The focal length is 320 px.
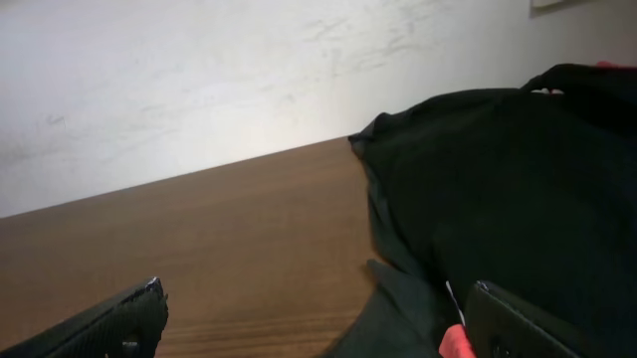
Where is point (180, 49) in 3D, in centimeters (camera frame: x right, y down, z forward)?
(-23.7, -22.6, 56.5)

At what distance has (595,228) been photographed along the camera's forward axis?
0.27 meters

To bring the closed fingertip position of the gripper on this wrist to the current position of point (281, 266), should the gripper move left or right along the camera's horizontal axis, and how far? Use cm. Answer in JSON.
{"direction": "left", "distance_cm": 3.9}

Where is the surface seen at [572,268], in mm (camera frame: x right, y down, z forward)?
(192, 68, 238)

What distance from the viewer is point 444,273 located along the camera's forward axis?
0.898 feet

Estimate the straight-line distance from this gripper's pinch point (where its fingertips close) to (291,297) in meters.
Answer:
0.24

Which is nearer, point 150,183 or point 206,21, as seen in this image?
point 206,21

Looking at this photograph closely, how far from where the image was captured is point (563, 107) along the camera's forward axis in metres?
0.47

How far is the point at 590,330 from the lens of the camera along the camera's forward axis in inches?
7.85

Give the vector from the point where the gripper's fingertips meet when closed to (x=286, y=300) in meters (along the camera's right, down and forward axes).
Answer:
(-0.029, 0.087, 0.224)

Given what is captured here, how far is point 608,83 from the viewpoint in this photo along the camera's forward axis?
461 mm

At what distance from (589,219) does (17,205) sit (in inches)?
40.79

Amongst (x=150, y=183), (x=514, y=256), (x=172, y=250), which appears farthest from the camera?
(x=150, y=183)

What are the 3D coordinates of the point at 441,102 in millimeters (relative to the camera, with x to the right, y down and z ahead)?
(231, -137, 590)

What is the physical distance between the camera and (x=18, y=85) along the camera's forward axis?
60.2 cm

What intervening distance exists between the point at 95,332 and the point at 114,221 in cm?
60.9

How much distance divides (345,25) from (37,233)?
707mm

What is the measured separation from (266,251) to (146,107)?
413 mm

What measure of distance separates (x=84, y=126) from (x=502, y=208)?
2.415ft

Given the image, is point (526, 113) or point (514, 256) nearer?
point (514, 256)

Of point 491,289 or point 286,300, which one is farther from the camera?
point 286,300

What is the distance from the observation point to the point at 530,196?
0.32 m

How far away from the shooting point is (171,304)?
0.36 meters

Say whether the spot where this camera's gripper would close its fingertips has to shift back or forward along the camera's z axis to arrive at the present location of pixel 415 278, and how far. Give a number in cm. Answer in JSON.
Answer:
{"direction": "forward", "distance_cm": 18.9}

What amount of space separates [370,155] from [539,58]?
0.37 meters

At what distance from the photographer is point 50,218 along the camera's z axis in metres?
0.68

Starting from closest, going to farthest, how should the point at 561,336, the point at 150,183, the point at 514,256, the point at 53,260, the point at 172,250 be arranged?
the point at 561,336 < the point at 514,256 < the point at 172,250 < the point at 53,260 < the point at 150,183
